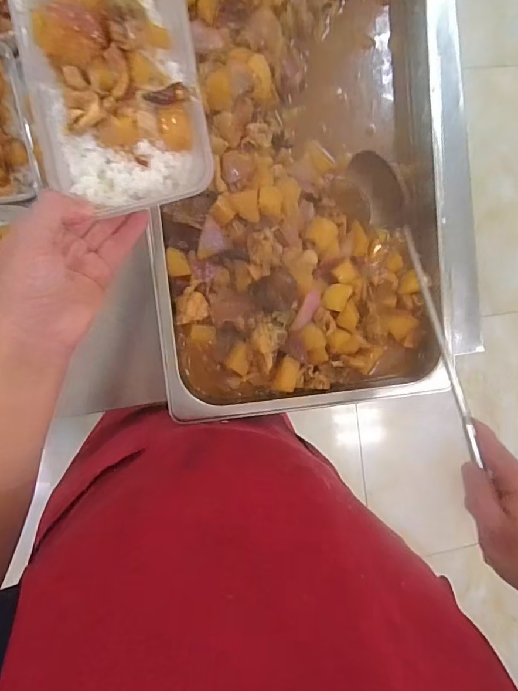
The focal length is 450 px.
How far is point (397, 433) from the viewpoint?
4.737 ft

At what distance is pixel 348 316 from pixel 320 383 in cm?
8.2

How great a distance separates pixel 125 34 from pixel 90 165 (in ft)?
0.277

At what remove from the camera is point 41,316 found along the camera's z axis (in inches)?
12.42

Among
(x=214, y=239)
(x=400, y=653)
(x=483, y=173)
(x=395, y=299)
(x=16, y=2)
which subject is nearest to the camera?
(x=400, y=653)

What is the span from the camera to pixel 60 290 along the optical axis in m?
0.323

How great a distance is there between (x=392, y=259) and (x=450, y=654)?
1.349 feet

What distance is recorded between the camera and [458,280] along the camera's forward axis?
68.8 centimetres

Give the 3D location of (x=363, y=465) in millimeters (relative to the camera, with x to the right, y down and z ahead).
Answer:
(349, 412, 1476)

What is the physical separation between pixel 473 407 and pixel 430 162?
1.176m

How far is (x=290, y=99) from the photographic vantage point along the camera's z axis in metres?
0.521

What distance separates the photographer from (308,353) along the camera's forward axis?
49.1 cm

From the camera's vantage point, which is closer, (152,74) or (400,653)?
(400,653)

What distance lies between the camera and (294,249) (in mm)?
471

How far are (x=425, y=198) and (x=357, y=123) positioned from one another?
11.6 centimetres

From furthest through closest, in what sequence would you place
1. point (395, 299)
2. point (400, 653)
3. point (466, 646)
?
1. point (395, 299)
2. point (466, 646)
3. point (400, 653)

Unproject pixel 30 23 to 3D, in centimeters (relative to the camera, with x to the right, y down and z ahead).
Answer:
(-15.0, -20.8, 31.3)

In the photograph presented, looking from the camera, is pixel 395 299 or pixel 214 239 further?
pixel 395 299

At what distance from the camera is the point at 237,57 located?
1.542ft

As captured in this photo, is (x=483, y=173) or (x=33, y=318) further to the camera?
(x=483, y=173)

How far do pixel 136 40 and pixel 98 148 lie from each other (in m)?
0.073

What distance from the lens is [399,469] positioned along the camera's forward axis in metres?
1.430

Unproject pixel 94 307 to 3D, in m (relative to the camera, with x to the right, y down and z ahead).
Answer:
(-0.129, -0.027, 0.353)
